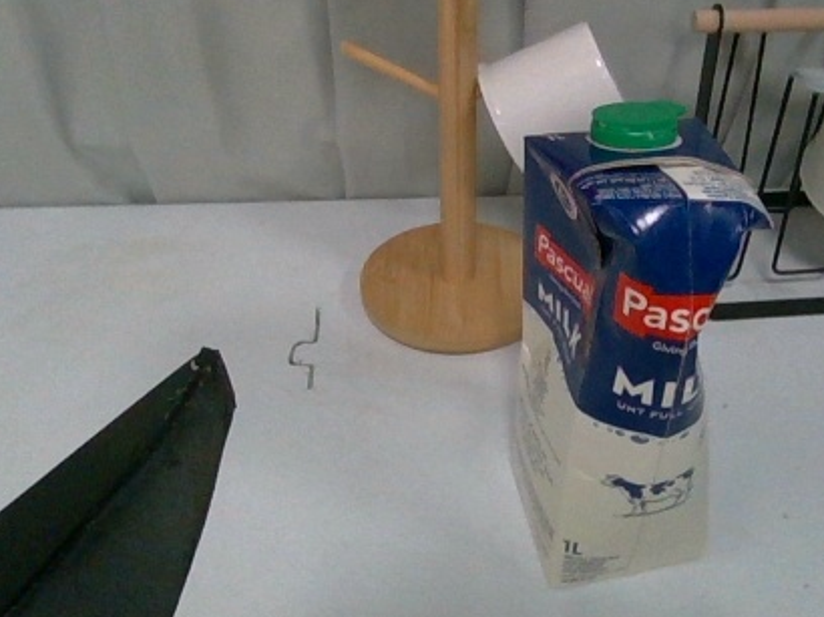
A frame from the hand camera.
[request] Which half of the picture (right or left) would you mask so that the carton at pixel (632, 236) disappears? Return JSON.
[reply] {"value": "right"}
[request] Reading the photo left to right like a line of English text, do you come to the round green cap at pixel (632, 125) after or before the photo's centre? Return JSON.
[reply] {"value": "after"}
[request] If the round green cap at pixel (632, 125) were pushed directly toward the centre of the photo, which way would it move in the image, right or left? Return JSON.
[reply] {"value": "left"}
